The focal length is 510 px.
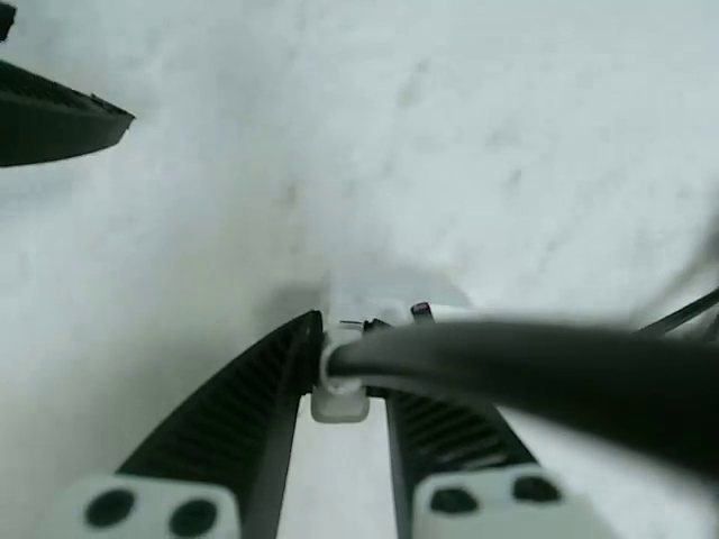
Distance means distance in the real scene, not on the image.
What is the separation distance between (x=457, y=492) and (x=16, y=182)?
210mm

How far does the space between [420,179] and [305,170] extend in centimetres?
4.7

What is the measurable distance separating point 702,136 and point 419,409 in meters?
0.188

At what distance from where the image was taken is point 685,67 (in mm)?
217

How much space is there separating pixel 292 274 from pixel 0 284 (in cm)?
11.0

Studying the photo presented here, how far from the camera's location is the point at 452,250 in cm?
19.9

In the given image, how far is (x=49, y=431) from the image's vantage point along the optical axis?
179 millimetres

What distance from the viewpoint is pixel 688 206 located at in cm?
20.3

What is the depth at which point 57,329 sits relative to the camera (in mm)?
188

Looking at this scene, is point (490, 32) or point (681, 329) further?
point (490, 32)

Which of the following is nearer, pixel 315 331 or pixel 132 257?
pixel 315 331

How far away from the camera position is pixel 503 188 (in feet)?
0.674

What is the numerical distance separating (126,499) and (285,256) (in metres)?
0.130

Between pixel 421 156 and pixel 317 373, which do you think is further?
pixel 421 156

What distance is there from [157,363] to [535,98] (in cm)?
18.4

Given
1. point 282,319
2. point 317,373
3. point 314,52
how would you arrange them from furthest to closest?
point 314,52
point 282,319
point 317,373

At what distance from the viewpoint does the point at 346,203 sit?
20.3cm

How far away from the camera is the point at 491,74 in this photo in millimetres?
217

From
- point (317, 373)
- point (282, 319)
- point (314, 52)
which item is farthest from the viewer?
point (314, 52)

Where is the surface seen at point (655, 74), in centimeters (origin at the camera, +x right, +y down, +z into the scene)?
(12.1, -8.3, 21.6)

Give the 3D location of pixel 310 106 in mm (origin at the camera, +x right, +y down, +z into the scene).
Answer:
(-26, -69, 214)

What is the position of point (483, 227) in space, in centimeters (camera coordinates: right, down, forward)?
(4.5, -1.7, 20.2)

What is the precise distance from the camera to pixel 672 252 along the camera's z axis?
0.199 m
